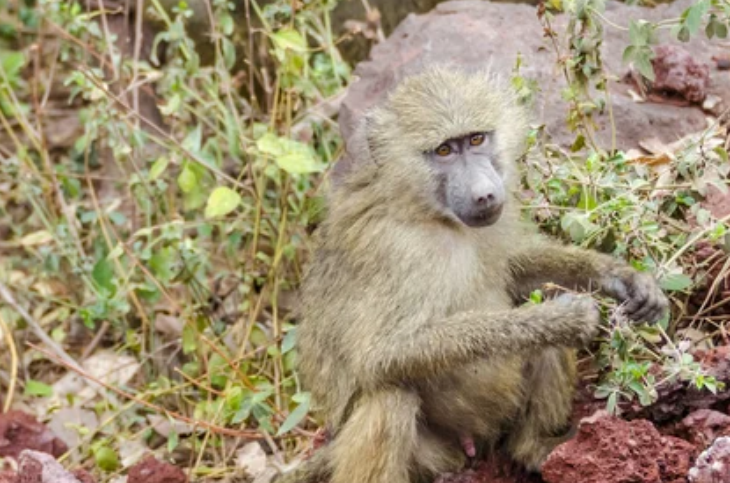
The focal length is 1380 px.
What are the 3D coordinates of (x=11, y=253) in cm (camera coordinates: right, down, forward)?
(-166, 6, 651)

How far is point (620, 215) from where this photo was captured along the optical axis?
3671 millimetres

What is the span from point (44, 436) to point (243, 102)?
4.86ft

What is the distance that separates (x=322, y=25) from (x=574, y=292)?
245 cm

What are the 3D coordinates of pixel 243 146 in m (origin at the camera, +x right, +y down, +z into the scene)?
(-0.44, -0.34, 4.98)

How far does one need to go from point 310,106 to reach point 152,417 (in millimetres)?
1344

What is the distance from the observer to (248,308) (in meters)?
5.10

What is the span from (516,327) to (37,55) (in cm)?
301

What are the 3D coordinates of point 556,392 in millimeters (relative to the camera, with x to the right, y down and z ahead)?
(525, 414, 3752)

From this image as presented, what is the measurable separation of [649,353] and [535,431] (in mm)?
469

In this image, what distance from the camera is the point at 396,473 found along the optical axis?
11.6ft

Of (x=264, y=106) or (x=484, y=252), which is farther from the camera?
(x=264, y=106)

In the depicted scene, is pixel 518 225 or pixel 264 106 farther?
pixel 264 106

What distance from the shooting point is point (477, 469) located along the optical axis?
3.78 m

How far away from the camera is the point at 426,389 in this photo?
12.1ft

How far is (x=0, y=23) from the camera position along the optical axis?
714 centimetres

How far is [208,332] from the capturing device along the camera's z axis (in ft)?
16.9

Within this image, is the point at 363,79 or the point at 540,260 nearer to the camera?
the point at 540,260

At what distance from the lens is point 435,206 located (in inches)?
148

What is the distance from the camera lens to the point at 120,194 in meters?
6.29

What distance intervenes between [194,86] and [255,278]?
33.8 inches
